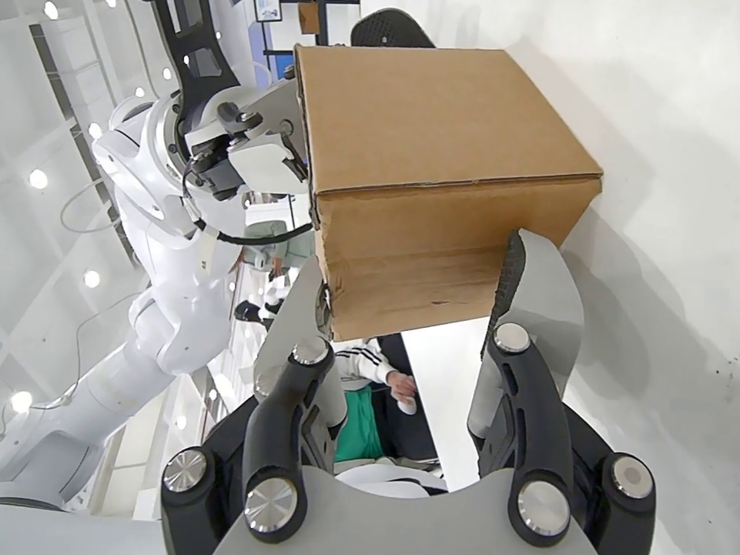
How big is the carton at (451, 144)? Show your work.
Physical span ≈ 10.2 cm
Edges: (441, 49), (471, 318)
Apparent span = √((471 - 441)² + (318 - 49)²) = 271 px
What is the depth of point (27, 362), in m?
3.237
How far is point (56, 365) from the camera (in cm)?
351.2
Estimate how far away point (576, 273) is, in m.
0.121
